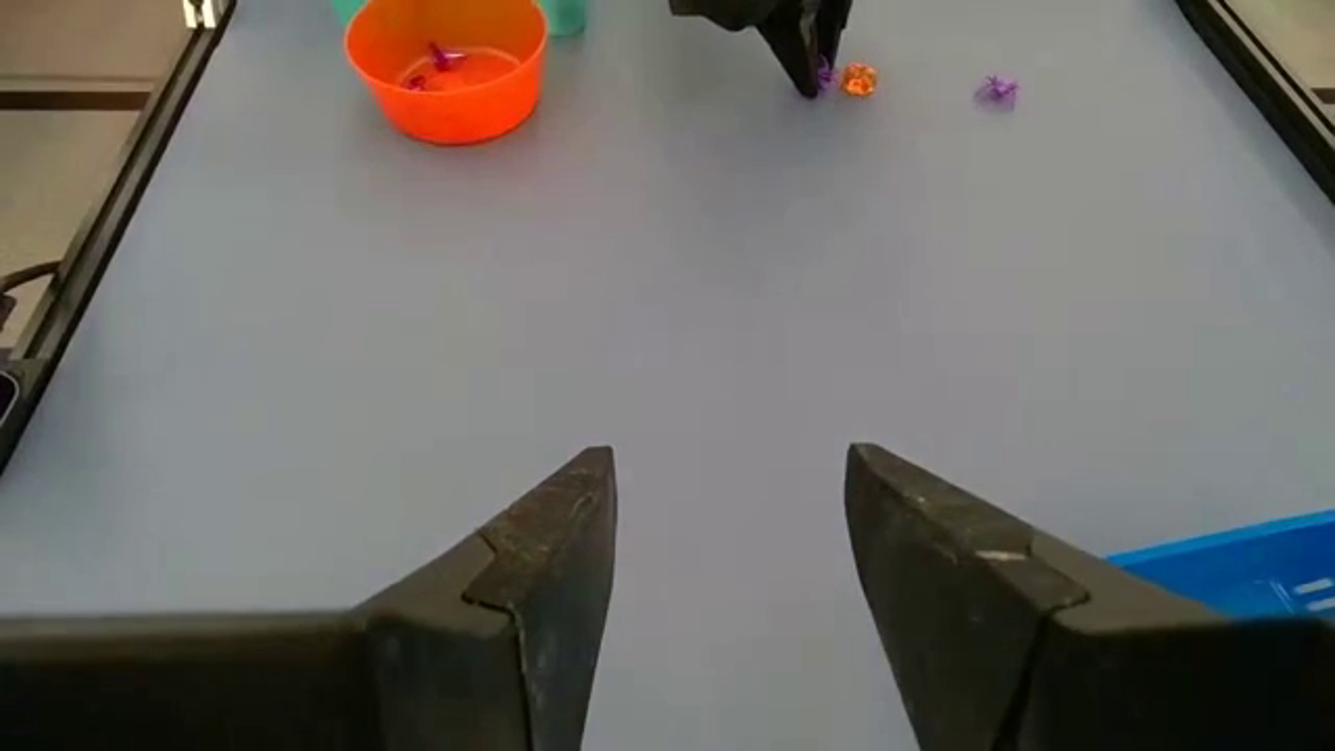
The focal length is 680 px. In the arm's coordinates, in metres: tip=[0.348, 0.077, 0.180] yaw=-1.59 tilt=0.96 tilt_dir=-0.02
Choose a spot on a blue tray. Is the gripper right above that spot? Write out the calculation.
Blue tray: pixel (1254, 570)
Where the gripper would land: (684, 687)
Error right in the image ≈ 0.230 m
Error up in the image ≈ 0.040 m
Image right, in the arm's axes = (cos(yaw), sin(yaw)) = (cos(-1.59), sin(-1.59)) = (-0.019, -1.000)
Image up, in the arm's axes = (-sin(yaw), cos(yaw)) = (1.000, -0.019)
Move = error right × image right + error up × image up = 0.230 × (-0.019, -1.000) + 0.040 × (1.000, -0.019) = (0.036, -0.231) m
Target = tip + move = (0.348, 0.077) + (0.036, -0.231) = (0.384, -0.154) m
Length of the move = √(0.036² + (-0.231)²) = 0.234 m
Lined up (within 0.02 m)? 0.234 ≥ 0.02, so no
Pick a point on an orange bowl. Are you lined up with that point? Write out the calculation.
Orange bowl: pixel (470, 103)
Where the gripper would land: (684, 687)
Error right in the image ≈ -0.119 m
Error up in the image ≈ 0.294 m
Image right, in the arm's axes = (cos(yaw), sin(yaw)) = (cos(-1.59), sin(-1.59)) = (-0.019, -1.000)
Image up, in the arm's axes = (-sin(yaw), cos(yaw)) = (1.000, -0.019)
Move = error right × image right + error up × image up = -0.119 × (-0.019, -1.000) + 0.294 × (1.000, -0.019) = (0.296, 0.113) m
Target = tip + move = (0.348, 0.077) + (0.296, 0.113) = (0.644, 0.190) m
Length of the move = √(0.296² + 0.113²) = 0.317 m
Lined up (within 0.02 m)? 0.317 ≥ 0.02, so no
